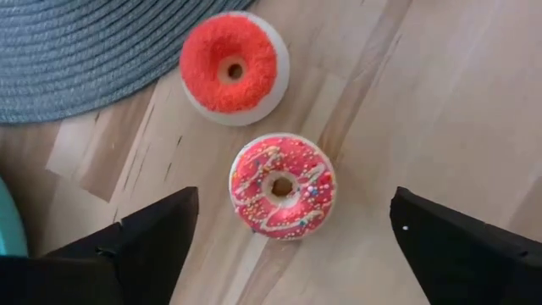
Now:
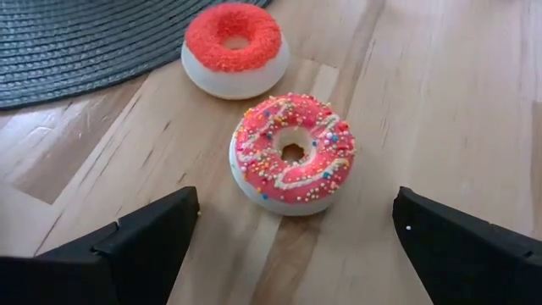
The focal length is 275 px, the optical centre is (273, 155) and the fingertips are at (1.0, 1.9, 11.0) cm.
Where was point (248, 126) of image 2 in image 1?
[240, 174]
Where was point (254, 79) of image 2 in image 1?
[249, 115]
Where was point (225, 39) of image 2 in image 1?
[220, 64]
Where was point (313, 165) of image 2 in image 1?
[293, 213]
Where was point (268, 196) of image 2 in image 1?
[256, 232]
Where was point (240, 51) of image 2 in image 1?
[232, 92]
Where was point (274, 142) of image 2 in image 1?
[263, 187]
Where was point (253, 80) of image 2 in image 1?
[248, 116]
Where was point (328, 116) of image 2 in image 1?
[312, 168]
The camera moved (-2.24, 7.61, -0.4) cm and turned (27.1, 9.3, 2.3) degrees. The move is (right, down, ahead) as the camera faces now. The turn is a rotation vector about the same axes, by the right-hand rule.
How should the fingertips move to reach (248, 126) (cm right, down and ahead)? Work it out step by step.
Match in image 1: (240, 174)
Lens distortion: small
With the camera's turn undone = (240, 174) rotated by (-27.1, -9.3, -2.3) degrees = (187, 327)
Disparity in y = 327 - 126 = 201 px
Pixels from centre = 327 - 155 = 172 px
Depth = (focal length · move down - pixels from centre · move ahead) / disparity = (275 · 7.61 - 172 · (-0.4)) / 201 = (2092.75 - (-68.8)) / 201 = 2161.55 / 201 = 10.8 cm
Right of the camera = (x - centre x) · depth / focal length = (248 - 273) · 10.8 / 275 = -1.0 cm
Down from the camera = (y - centre y) · depth / focal length = (126 - 155) · 10.8 / 275 = -1.1 cm
Offset = (right, down, depth) - fingertips = (-1.0, -1.1, 10.8) - (1.0, 1.9, 11.0) = (-2.0, -3.0, -0.2) cm
Between the fingers? no
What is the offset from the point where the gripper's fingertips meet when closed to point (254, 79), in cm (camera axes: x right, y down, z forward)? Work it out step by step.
Match in image 1: (249, 115)
Lens distortion: small
With the camera's turn undone = (249, 115) rotated by (-27.1, -9.3, -2.3) degrees = (201, 252)
Disparity in y = 252 - 79 = 173 px
Pixels from centre = 252 - 155 = 97 px
Depth = (focal length · move down - pixels from centre · move ahead) / disparity = (275 · 7.61 - 97 · (-0.4)) / 173 = (2092.75 - (-38.8)) / 173 = 2131.55 / 173 = 12.3 cm
Right of the camera = (x - centre x) · depth / focal length = (254 - 273) · 12.3 / 275 = -0.8 cm
Down from the camera = (y - centre y) · depth / focal length = (79 - 155) · 12.3 / 275 = -3.4 cm
Offset = (right, down, depth) - fingertips = (-0.8, -3.4, 12.3) - (1.0, 1.9, 11.0) = (-1.8, -5.3, 1.3) cm
Between the fingers? no
